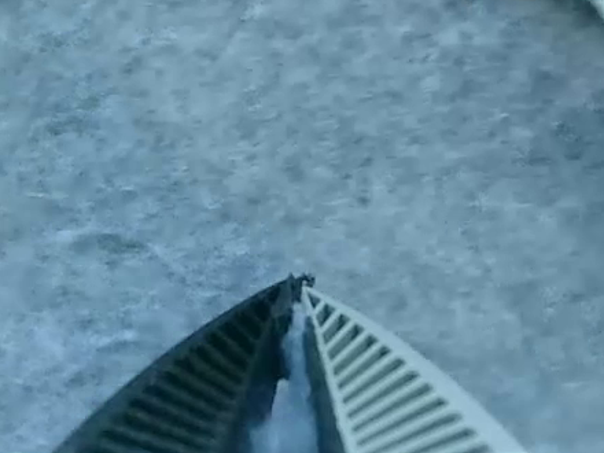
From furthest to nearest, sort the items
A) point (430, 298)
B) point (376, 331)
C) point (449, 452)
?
point (430, 298)
point (376, 331)
point (449, 452)

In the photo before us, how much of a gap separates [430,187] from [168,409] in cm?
8.0

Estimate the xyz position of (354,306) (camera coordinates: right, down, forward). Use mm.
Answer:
(12, 19, 146)

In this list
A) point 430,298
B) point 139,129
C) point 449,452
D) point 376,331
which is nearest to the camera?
point 449,452

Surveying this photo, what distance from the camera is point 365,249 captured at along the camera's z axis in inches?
5.79

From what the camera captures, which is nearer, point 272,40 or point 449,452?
point 449,452

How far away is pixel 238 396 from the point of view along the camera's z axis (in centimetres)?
10.0

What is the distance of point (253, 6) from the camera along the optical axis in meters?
0.16

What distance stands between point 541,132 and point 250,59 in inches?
2.91

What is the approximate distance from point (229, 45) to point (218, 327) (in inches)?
3.16

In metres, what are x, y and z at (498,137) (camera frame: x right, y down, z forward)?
(0.045, -0.020, 0.142)

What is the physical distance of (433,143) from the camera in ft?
0.48

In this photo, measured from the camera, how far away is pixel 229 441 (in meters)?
0.09

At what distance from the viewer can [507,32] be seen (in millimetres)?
144

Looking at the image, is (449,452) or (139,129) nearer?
(449,452)

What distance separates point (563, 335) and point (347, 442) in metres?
0.07

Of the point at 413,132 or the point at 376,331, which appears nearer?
the point at 376,331

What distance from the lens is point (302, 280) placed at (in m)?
0.14

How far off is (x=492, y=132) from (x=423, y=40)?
1.11 inches

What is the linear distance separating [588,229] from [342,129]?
0.198ft

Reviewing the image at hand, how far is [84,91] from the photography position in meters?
0.17

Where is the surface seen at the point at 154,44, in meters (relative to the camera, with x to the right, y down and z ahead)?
(-0.040, -0.049, 0.167)

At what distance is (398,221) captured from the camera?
0.15 m
